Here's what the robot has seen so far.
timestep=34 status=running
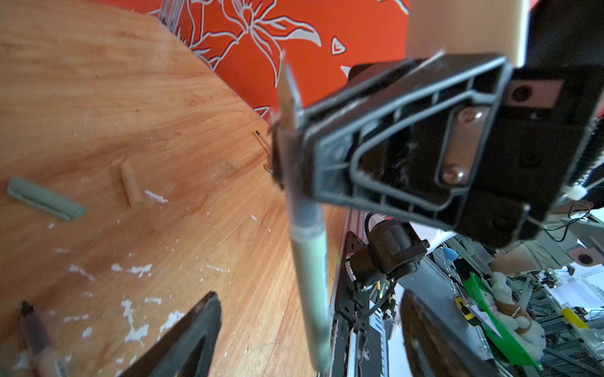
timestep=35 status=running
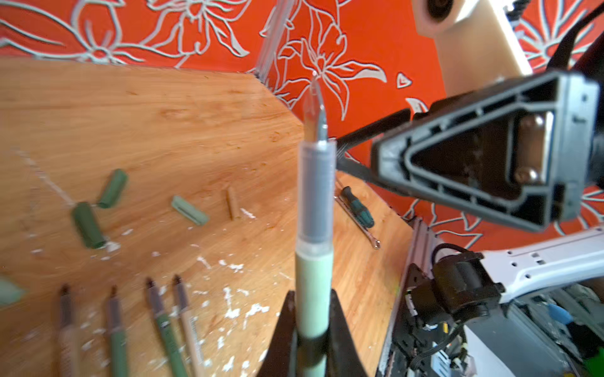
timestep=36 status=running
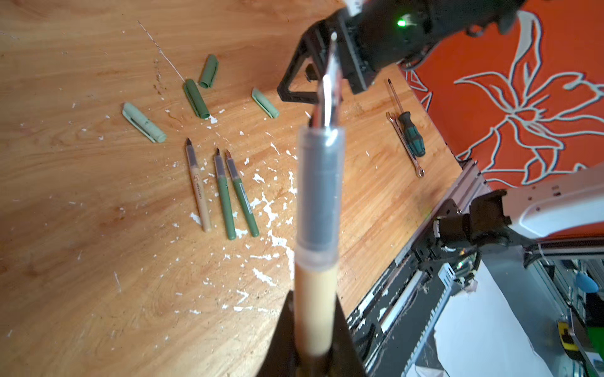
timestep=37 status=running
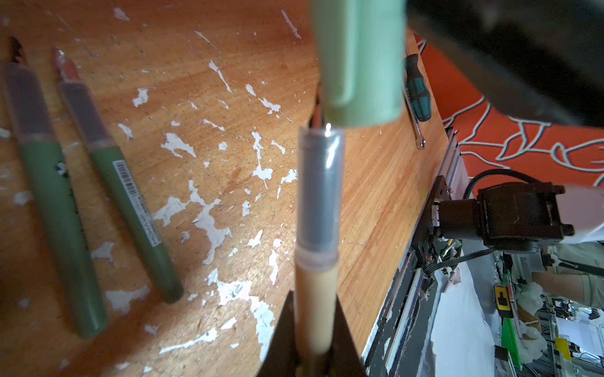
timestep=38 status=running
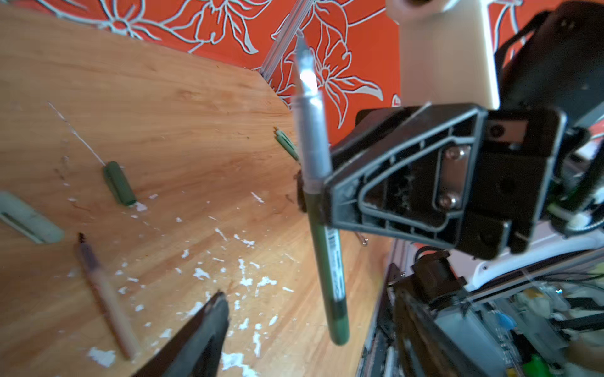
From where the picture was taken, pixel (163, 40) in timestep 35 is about fifty-one centimetres away.
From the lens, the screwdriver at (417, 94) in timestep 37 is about thirty-six centimetres away.
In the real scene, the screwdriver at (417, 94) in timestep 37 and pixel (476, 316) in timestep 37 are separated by forty-nine centimetres, point to point.
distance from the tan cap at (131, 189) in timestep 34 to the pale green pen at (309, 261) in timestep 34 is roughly thirty centimetres
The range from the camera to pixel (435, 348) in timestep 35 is thirty-six centimetres.
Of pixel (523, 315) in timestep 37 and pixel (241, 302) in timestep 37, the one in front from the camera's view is pixel (241, 302) in timestep 37.
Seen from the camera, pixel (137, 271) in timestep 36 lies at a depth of twenty-three centimetres.
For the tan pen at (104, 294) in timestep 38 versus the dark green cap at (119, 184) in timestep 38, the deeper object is the dark green cap.
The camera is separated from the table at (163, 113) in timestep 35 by forty-two centimetres.
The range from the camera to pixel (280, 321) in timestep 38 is twenty-eight centimetres.
